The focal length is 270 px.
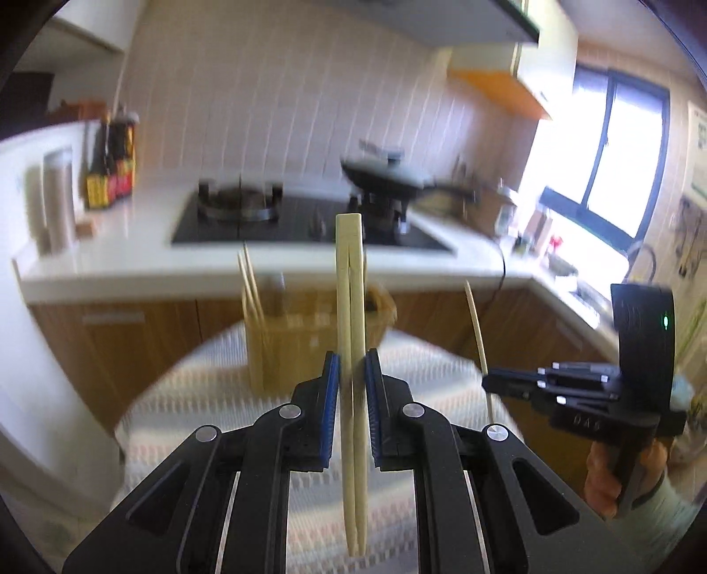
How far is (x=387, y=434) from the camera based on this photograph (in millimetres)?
71

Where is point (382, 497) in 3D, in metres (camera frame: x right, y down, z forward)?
(0.035, 0.256, 0.268)

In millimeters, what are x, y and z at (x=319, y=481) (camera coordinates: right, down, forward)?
(-42, 231, 271)

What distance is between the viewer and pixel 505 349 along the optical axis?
3.213 ft

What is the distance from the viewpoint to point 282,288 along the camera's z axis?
13.40 inches

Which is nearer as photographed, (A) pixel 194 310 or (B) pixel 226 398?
(B) pixel 226 398

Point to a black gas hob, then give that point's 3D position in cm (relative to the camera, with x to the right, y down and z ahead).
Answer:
(287,230), at (-14.5, -13.8, 57.8)

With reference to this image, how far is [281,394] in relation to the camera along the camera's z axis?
36.5cm

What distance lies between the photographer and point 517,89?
0.715 metres

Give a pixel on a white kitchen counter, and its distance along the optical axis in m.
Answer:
(133, 265), 0.334 m

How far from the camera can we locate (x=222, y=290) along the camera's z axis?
1.350ft

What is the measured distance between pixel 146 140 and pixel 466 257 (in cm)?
110.6

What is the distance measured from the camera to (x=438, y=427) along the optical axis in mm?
68

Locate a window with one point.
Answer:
(619,146)

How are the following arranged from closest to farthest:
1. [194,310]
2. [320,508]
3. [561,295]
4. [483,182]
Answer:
[320,508] → [194,310] → [561,295] → [483,182]

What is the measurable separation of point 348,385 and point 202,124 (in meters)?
0.949

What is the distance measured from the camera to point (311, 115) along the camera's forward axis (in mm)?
807

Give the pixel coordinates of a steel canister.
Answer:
(58, 199)

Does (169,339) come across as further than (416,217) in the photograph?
No

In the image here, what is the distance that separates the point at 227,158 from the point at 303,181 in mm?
299

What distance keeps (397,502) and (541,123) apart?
1653 millimetres
